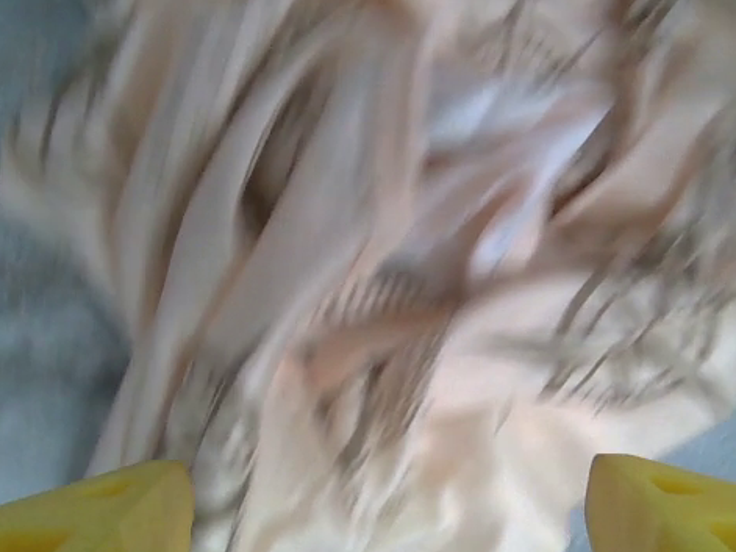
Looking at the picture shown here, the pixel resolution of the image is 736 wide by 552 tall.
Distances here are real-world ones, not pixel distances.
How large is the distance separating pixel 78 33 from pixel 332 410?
0.406 ft

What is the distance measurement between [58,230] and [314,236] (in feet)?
0.250

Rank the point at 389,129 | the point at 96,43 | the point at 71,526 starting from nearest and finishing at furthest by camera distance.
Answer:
the point at 71,526
the point at 389,129
the point at 96,43

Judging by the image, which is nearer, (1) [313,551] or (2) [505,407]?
(1) [313,551]

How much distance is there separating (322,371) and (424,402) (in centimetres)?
2.9

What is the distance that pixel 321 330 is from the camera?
0.169m

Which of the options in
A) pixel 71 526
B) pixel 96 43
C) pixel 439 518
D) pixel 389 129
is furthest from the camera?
pixel 439 518

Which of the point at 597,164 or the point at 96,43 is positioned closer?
the point at 96,43

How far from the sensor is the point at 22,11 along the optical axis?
0.522 ft

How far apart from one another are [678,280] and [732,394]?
0.054 m

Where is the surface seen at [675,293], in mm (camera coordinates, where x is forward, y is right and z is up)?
(192, 98, -5)

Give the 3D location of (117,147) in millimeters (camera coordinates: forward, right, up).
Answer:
(173, -71, 36)

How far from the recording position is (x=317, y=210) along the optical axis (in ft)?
0.466

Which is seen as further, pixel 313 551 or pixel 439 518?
pixel 439 518

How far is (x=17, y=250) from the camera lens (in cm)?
16.2

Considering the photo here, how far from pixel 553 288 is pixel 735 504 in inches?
4.37

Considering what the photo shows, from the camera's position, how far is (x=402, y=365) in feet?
0.547

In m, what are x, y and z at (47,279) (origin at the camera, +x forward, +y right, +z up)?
(0.166, -0.086, -0.001)

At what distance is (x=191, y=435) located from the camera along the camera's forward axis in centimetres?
13.9

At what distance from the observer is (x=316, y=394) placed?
16.3 centimetres

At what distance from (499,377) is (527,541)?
6.1 centimetres

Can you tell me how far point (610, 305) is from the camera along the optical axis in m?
0.184

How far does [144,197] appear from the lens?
0.159 metres
